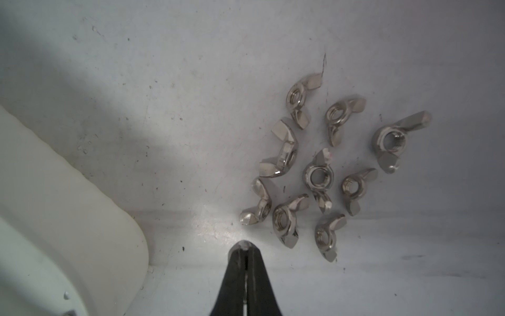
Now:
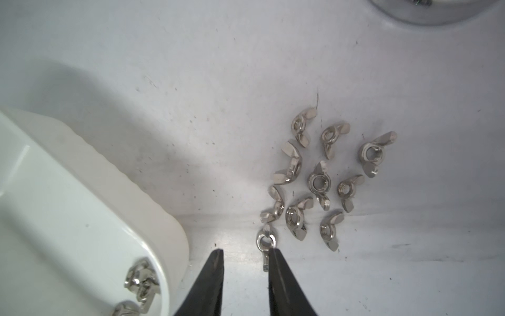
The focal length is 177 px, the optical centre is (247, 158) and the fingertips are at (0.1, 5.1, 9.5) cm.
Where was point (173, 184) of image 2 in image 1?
[128, 171]
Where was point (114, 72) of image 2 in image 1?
[41, 11]
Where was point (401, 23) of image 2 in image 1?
out of view
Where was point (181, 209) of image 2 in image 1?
[139, 203]
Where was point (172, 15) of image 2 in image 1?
out of view
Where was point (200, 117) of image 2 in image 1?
[163, 82]
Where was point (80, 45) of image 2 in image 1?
out of view
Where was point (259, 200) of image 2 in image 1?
[239, 195]
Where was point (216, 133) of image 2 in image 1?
[185, 104]
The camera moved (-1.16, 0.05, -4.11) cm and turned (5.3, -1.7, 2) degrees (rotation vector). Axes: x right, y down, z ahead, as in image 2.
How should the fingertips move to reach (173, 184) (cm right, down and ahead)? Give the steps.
Match in image 1: (128, 171)
Lens distortion: small
Corrected for the turn = (128, 171) rotated by (-5.3, 1.7, -2) degrees = (135, 191)
Shift in x = 135 - 173 = -38 px
Pixels from centre = 135 - 247 = -112 px
Depth = (focal length · move right - pixels from centre · move ahead) / shift = (177 · (-1.16) - (-112) · (-4.11)) / (-38) = (-205.32 - 460.32) / (-38) = -665.64 / (-38) = 17.5 cm
Right of the camera = (x - centre x) · depth / focal length = (173 - 247) · 17.5 / 177 = -7.3 cm
Down from the camera = (y - centre y) · depth / focal length = (184 - 158) · 17.5 / 177 = 2.6 cm
Offset = (right, down, depth) - fingertips = (-7.3, 2.6, 17.5) - (0.1, 5.1, 9.5) = (-7.4, -2.5, 8.0) cm
Between the fingers? no
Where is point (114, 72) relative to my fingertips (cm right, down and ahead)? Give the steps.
Match in image 1: (41, 11)
Lens distortion: small
Corrected for the turn = (41, 11) rotated by (-5.3, 1.7, -2) degrees = (61, 47)
Shift in x = 61 - 114 = -53 px
Pixels from centre = 61 - 247 = -186 px
Depth = (focal length · move right - pixels from centre · move ahead) / shift = (177 · (-1.16) - (-186) · (-4.11)) / (-53) = (-205.32 - 764.46) / (-53) = -969.78 / (-53) = 18.3 cm
Right of the camera ≈ -13.8 cm
Down from the camera ≈ -8.2 cm
Offset = (right, down, depth) - fingertips = (-13.8, -8.2, 18.3) - (0.1, 5.1, 9.5) = (-13.9, -13.3, 8.8) cm
Between the fingers? no
